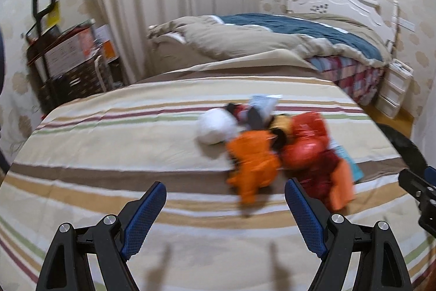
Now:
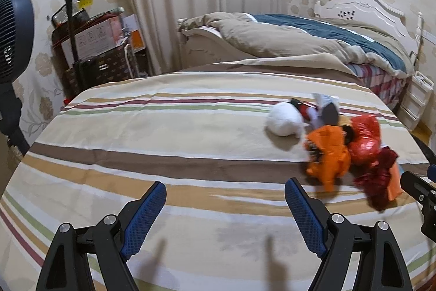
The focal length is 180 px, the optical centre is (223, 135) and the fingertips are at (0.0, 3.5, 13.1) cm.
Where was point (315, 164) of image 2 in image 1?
[237, 173]
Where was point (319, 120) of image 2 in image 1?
[248, 124]
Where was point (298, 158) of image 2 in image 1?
[224, 166]
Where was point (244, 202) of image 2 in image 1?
[164, 213]
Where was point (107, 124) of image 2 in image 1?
[68, 142]
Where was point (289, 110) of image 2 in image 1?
[217, 117]
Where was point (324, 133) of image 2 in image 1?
[242, 140]
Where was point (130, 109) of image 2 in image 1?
[86, 126]
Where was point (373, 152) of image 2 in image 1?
[311, 156]
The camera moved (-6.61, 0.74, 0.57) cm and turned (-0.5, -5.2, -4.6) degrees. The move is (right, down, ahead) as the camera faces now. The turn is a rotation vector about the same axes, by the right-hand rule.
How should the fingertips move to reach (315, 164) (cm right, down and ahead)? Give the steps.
Same point in image 1: (237, 173)
Lens distortion: too large to triangulate
Depth ≈ 15.6 cm
Right of the camera ≈ 8.9 cm
Down from the camera ≈ 2.8 cm
Offset = (right, down, depth) - fingertips = (8.9, 2.8, 15.6) - (0.0, 3.5, 13.1) = (8.9, -0.7, 2.5) cm
Would the fingertips close on that exact spot? no
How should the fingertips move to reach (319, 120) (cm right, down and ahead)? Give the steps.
Same point in image 1: (248, 124)
Lens distortion: too large to triangulate
Depth ≈ 18.4 cm
Right of the camera ≈ 11.1 cm
Down from the camera ≈ -1.8 cm
Offset = (right, down, depth) - fingertips = (11.1, -1.8, 18.4) - (0.0, 3.5, 13.1) = (11.1, -5.3, 5.3) cm
Would the fingertips close on that exact spot? no
